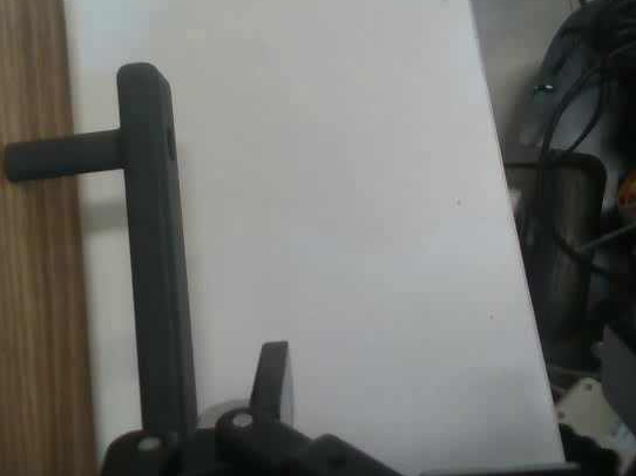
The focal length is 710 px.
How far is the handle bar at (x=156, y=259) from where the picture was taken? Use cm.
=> 23.5 centimeters.
